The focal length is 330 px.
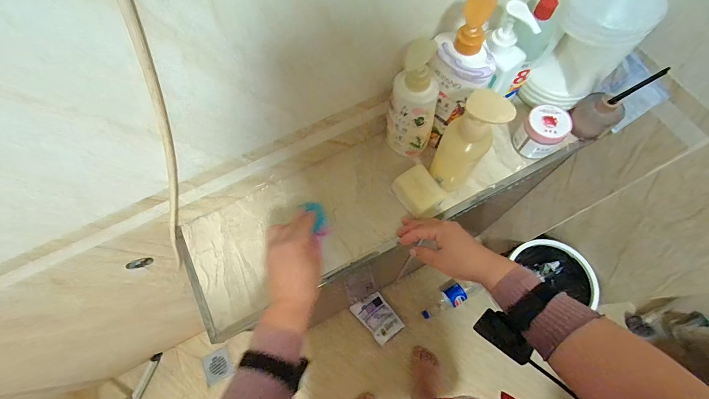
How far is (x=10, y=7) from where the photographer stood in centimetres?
22.8

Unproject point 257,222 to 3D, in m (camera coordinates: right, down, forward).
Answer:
(-0.164, 0.040, 0.562)

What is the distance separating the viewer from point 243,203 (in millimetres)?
578

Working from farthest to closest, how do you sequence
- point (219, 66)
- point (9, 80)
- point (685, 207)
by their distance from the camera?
1. point (685, 207)
2. point (219, 66)
3. point (9, 80)

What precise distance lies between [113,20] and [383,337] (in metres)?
1.15

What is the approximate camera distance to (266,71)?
0.38 m

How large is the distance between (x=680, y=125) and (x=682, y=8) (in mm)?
173

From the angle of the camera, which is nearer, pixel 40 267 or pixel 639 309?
pixel 40 267

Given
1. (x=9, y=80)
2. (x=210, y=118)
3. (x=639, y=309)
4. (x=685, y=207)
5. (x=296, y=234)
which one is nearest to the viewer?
(x=9, y=80)

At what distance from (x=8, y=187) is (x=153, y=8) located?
26.0cm

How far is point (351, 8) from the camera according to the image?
354 millimetres

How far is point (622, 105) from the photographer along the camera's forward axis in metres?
0.55

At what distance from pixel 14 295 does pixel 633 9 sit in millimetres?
962

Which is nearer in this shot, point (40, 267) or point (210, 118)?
point (210, 118)

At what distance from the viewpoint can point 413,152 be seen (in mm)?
573

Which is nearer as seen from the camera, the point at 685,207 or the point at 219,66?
the point at 219,66

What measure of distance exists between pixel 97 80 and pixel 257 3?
0.16m

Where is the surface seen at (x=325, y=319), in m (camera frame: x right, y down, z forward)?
(-0.110, 0.457, 1.261)

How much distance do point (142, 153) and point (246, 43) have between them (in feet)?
0.59

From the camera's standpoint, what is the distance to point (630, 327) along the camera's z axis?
1167 mm

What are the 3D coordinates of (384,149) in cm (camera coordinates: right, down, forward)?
(5.5, -9.2, 60.8)

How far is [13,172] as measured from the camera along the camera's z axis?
1.102 feet

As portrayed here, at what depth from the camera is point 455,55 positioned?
1.414 ft
